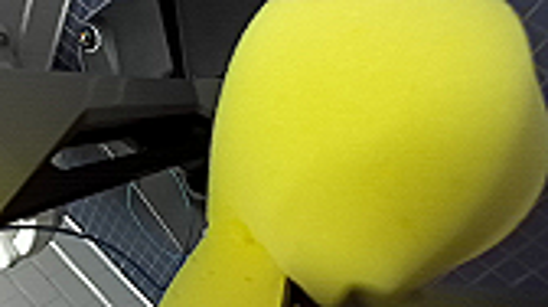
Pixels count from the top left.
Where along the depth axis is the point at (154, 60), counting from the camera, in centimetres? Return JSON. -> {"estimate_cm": 51.5}
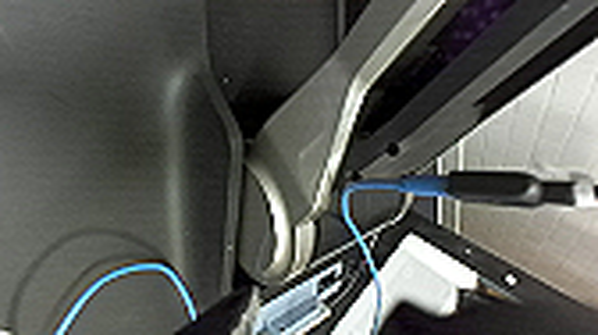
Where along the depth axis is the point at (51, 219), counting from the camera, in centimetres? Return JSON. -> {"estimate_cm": 20.4}
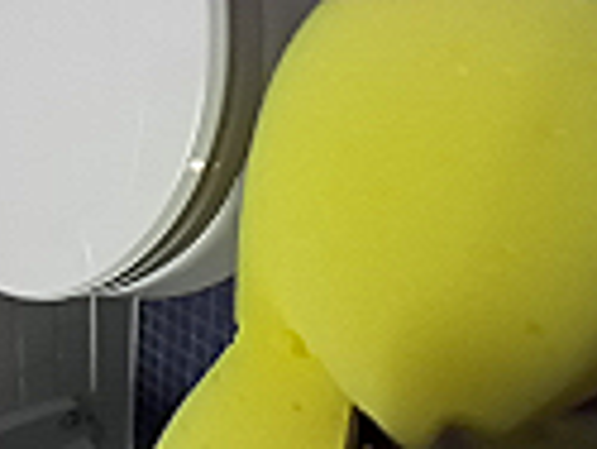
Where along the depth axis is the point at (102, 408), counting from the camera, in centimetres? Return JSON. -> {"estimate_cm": 112.2}
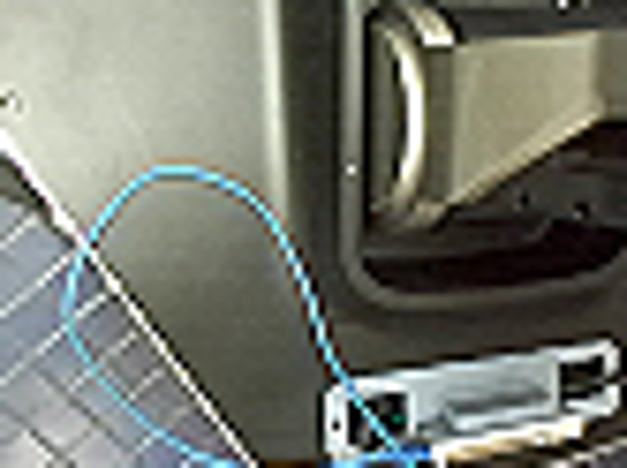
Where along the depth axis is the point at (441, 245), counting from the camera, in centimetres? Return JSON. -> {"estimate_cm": 45.7}
